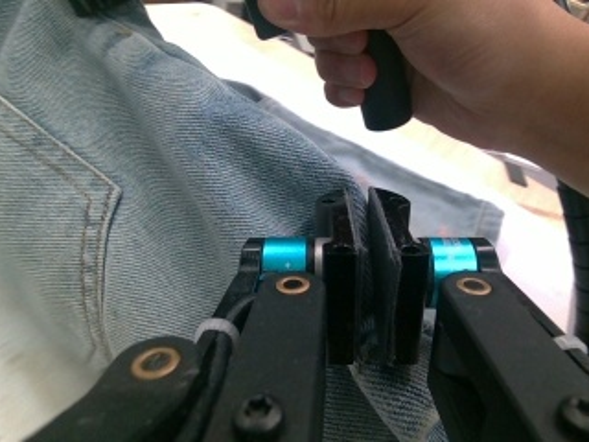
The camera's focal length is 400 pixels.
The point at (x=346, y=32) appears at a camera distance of 5.5 inches.
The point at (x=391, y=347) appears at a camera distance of 3.3 inches.
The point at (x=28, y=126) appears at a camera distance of 6.5 inches.
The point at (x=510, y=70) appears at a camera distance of 5.4 inches.
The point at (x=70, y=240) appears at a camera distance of 6.0 inches.
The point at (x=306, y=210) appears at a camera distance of 4.7 inches.
